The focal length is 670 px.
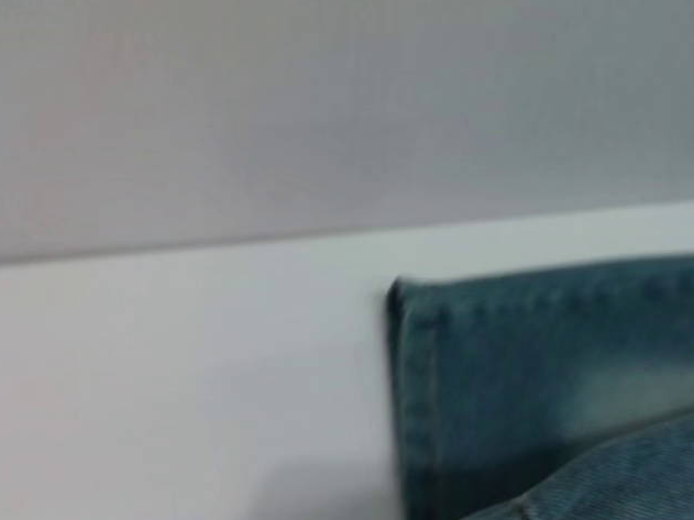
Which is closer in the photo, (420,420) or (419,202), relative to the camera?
(420,420)

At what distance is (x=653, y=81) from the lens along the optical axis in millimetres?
355

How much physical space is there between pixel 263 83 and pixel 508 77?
0.12 m

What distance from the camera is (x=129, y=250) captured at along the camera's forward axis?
1.308 ft

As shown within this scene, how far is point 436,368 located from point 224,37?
0.19 meters

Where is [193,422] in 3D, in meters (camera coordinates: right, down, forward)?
(-0.075, 0.079, 0.326)

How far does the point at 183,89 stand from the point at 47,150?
0.08m

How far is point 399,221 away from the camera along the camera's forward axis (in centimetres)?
40.9

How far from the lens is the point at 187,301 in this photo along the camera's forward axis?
14.80 inches

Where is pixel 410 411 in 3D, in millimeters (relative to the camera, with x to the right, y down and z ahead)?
(31, 75, 331)

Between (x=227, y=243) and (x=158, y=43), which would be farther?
(x=227, y=243)

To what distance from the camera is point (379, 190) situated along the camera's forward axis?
38.6 centimetres

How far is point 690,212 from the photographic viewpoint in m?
0.43

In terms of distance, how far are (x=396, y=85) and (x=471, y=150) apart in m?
0.07

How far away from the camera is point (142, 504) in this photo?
30.0 centimetres

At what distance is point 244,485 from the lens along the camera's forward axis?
1.004 ft

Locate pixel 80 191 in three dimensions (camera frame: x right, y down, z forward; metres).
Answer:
(-0.141, -0.036, 0.355)

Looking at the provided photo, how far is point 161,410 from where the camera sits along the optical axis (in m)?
0.33

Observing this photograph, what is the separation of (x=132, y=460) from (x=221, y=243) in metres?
0.14

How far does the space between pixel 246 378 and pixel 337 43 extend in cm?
17.0
